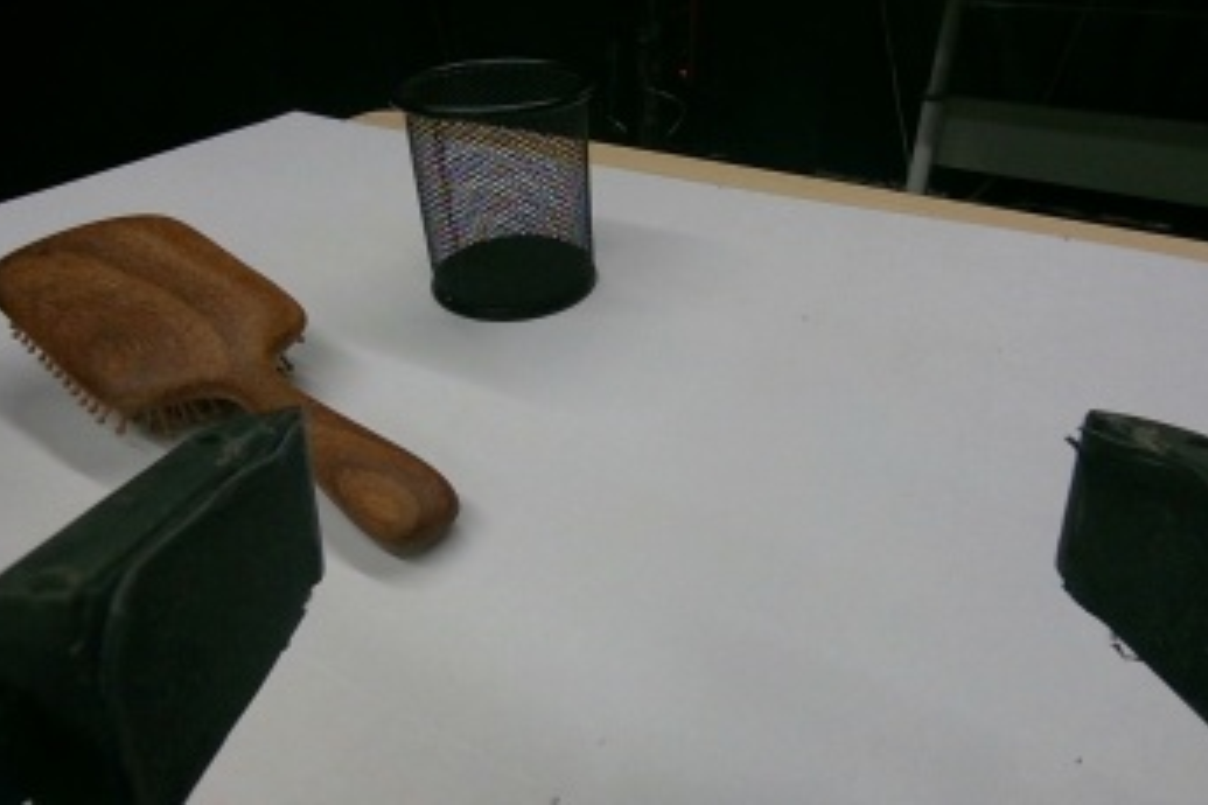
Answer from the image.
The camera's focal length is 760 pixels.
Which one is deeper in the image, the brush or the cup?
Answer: cup
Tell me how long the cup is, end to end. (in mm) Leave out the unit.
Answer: 126
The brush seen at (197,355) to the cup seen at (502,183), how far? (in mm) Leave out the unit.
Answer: 135
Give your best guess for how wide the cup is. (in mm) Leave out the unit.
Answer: 76
